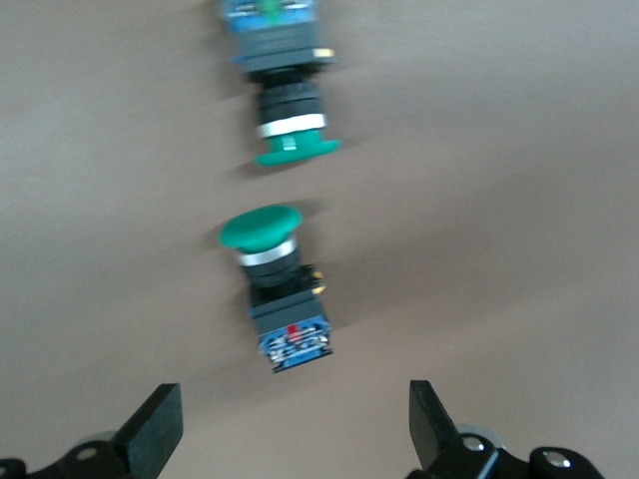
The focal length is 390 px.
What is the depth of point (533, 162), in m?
0.22
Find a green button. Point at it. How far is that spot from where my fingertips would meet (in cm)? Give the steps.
Where the fingertips would meet: pixel (298, 389), depth: about 16.4 cm
Green button: pixel (263, 229), depth: about 18.2 cm
Forward = object depth - fingertip depth = 18.2 - 16.4 = 1.8 cm
Right of the fingertips: about -1.8 cm
Down from the fingertips: about -6.9 cm
Total distance = sqrt(forward^2 + right^2 + down^2) = sqrt(1.8^2 + (-1.8)^2 + (-6.9)^2) = 7.4 cm
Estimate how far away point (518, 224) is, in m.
0.23
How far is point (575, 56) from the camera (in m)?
0.21
